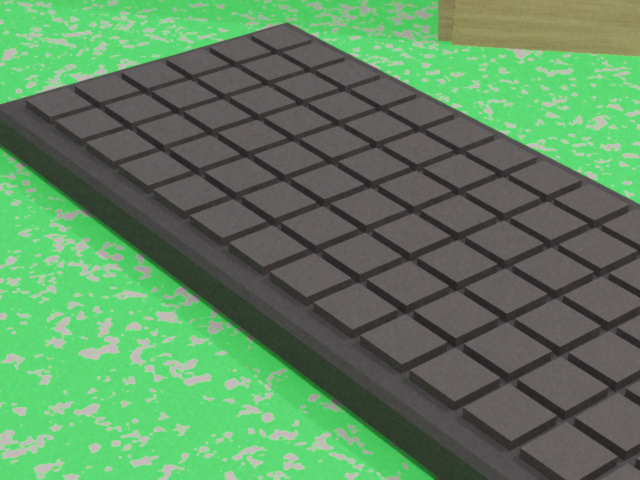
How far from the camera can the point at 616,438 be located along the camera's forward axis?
0.341 m

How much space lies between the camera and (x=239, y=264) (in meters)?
0.406

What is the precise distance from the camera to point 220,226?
0.418 meters

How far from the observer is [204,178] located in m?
0.448

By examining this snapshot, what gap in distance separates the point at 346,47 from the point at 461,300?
0.208 m

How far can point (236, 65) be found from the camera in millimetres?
517

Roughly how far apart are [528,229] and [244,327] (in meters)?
0.090

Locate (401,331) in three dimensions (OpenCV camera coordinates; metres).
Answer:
(0.021, 0.024, 0.376)

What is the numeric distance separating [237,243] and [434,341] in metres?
0.070

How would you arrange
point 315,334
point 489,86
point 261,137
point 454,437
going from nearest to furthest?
point 454,437 < point 315,334 < point 261,137 < point 489,86

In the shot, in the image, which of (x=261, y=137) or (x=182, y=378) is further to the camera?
(x=261, y=137)

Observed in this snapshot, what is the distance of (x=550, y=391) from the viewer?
35.6 centimetres

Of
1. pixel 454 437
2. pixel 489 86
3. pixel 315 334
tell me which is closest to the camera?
pixel 454 437

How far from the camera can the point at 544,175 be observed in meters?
0.452

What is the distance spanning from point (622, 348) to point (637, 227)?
6.4 cm

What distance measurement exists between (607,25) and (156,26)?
0.180m

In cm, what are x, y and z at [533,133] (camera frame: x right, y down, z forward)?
(7.6, -3.8, 51.4)

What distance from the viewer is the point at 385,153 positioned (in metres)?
0.460

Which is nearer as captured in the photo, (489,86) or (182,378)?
(182,378)

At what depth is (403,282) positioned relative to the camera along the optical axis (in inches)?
15.58

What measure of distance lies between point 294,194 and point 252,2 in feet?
0.641

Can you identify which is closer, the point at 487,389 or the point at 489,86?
the point at 487,389

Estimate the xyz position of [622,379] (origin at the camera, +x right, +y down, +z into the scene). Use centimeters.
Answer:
(7.6, 3.5, 36.1)
